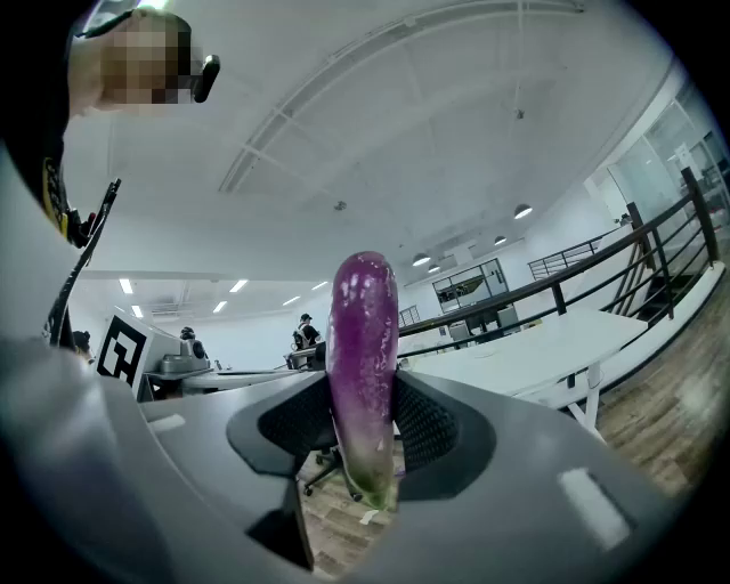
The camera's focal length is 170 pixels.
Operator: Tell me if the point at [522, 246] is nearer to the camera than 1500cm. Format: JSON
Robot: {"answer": true}
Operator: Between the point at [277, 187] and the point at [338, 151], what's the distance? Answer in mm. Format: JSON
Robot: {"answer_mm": 1128}
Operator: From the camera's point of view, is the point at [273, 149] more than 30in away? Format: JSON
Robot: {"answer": true}
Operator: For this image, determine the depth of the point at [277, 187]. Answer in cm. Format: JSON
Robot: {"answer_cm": 240.4}
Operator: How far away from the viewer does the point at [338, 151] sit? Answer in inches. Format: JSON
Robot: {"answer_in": 86.7}
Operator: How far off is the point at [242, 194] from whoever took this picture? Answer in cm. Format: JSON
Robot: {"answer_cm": 219.0}
